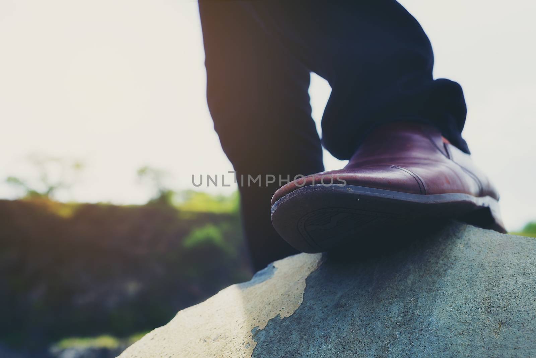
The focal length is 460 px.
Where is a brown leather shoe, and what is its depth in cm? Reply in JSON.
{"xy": [386, 190], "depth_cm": 41.3}
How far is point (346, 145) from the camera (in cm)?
57.3
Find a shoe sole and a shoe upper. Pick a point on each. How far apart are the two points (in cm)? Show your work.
Shoe sole: pixel (369, 213), depth ≈ 41.5 cm
Shoe upper: pixel (405, 166), depth ≈ 46.5 cm
Gap in the image plane ≈ 6.5 cm
Depth gap = 46.5 - 41.5 = 5.0 cm
Distance = sqrt(gap in the image plane^2 + depth gap^2) = sqrt(6.5^2 + 5.0^2) = 8.2 cm
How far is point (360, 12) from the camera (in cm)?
53.9
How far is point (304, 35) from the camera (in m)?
0.57
